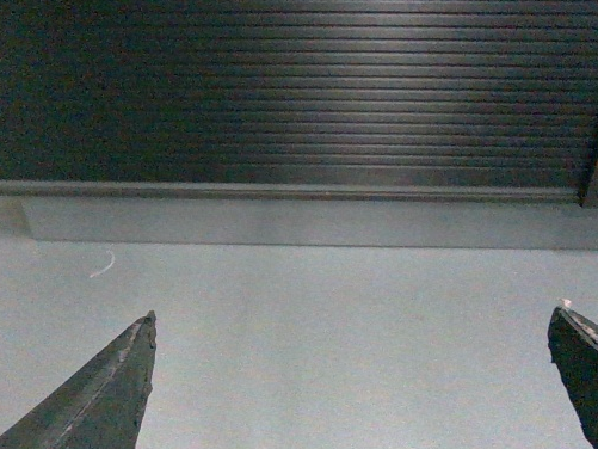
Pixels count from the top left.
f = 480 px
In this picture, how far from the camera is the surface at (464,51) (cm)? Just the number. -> 85.7
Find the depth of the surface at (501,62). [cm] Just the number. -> 86.5
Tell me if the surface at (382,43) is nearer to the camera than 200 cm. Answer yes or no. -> Yes.
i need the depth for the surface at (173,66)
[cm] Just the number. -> 88.7
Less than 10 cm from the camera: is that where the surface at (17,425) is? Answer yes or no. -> Yes.
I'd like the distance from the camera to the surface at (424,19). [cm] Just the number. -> 83.3
